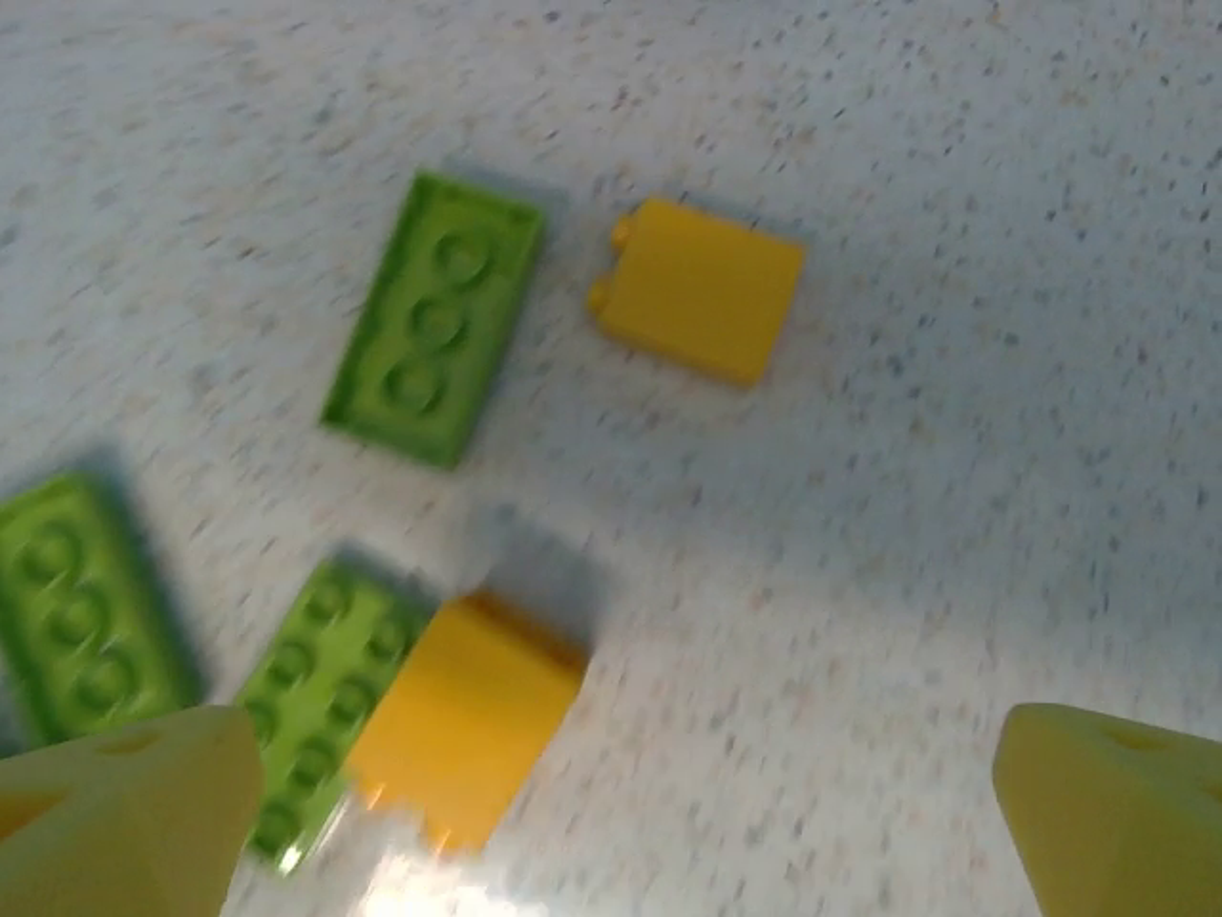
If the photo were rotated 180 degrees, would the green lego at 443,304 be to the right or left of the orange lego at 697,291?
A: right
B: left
A
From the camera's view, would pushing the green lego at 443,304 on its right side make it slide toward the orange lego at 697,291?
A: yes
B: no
B
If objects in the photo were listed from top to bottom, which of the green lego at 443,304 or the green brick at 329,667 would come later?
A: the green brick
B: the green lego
A
